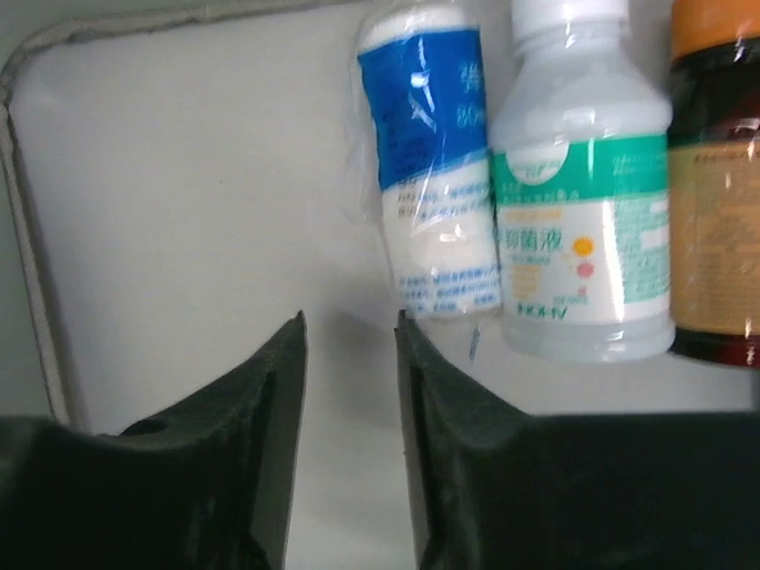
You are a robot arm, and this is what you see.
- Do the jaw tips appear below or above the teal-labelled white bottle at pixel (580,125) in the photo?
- below
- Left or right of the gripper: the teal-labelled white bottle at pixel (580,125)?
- right
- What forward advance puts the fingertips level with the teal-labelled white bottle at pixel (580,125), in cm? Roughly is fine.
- 2 centimeters
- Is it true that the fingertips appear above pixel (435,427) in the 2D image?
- yes
